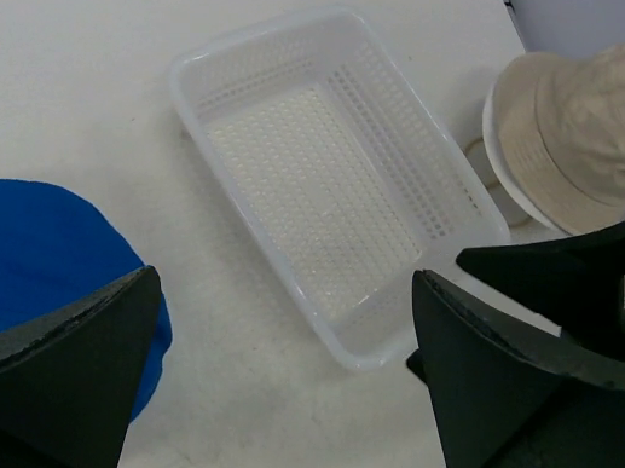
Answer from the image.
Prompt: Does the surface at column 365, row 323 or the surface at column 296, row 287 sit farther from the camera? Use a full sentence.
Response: From the camera's viewpoint, the farther of the surface at column 365, row 323 and the surface at column 296, row 287 is the surface at column 365, row 323.

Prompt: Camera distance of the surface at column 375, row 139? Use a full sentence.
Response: The range from the camera to the surface at column 375, row 139 is 599 mm.

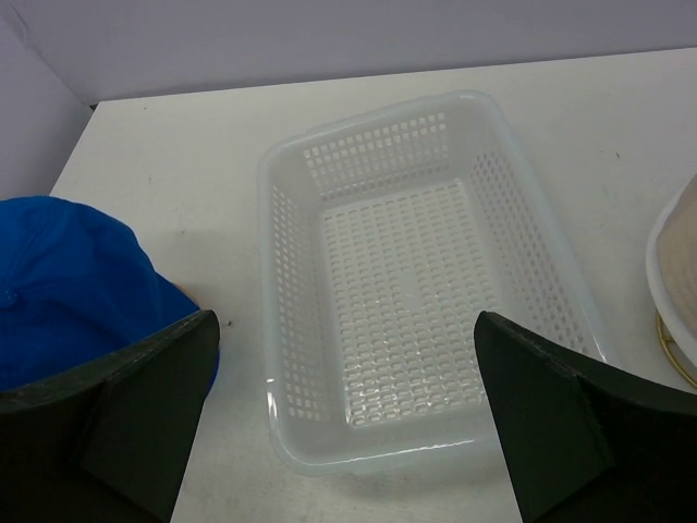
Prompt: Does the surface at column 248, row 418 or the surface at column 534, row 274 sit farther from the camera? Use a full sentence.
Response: From the camera's viewpoint, the farther of the surface at column 248, row 418 and the surface at column 534, row 274 is the surface at column 248, row 418.

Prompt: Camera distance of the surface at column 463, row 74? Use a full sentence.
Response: The range from the camera to the surface at column 463, row 74 is 609 mm.

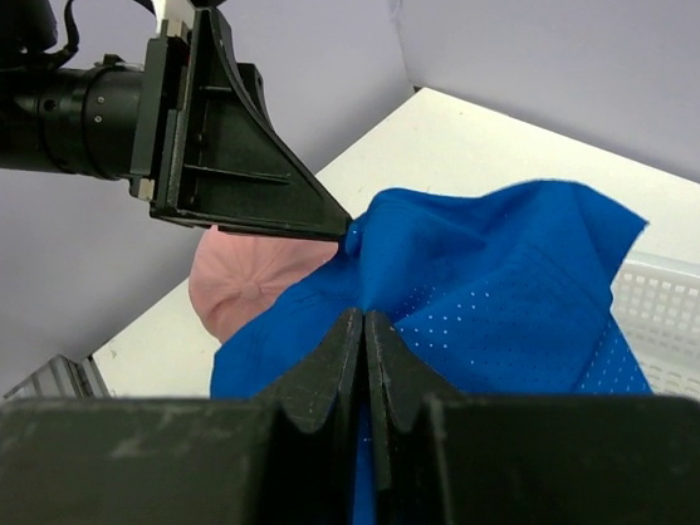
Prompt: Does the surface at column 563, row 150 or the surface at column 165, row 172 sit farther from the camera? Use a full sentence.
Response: From the camera's viewpoint, the farther of the surface at column 563, row 150 and the surface at column 165, row 172 is the surface at column 563, row 150.

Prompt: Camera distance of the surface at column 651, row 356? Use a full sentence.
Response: The range from the camera to the surface at column 651, row 356 is 465 mm.

